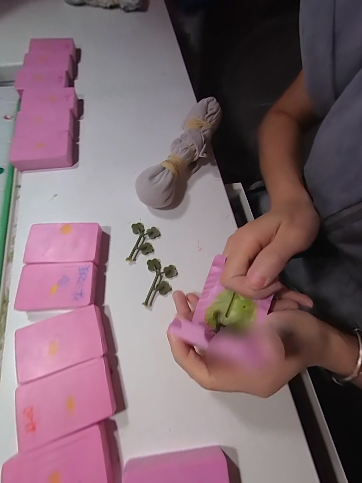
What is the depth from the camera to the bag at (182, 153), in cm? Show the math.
Edges: (218, 103), (143, 203)
True size parallel to the image plane ≈ 15.8 cm
Size in the image = √((218 - 143)² + (203 - 103)²) = 125 px
Focal length ≈ 220 px
Distance = focal length · true size / size in the image = 220 · 15.8 / 125 = 27.8 cm
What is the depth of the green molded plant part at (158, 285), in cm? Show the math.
Edges: (155, 258), (150, 307)
True size parallel to the image plane ≈ 5.2 cm
Size in the image = √((155 - 150)² + (307 - 258)²) = 49 px
Distance = focal length · true size / size in the image = 220 · 5.2 / 49 = 23.3 cm
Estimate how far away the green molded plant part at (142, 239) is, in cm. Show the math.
Edges: (139, 222), (132, 262)
True size parallel to the image plane ≈ 4.6 cm
Size in the image = √((139 - 132)² + (262 - 222)²) = 41 px
Distance = focal length · true size / size in the image = 220 · 4.6 / 41 = 24.7 cm
